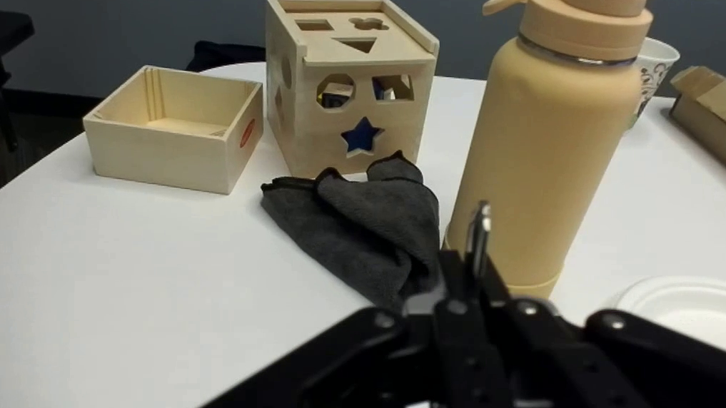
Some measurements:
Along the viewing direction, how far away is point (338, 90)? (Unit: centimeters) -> 50.0cm
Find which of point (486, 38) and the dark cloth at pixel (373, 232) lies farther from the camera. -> point (486, 38)
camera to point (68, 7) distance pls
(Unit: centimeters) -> 177.1cm
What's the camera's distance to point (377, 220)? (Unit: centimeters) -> 43.3cm
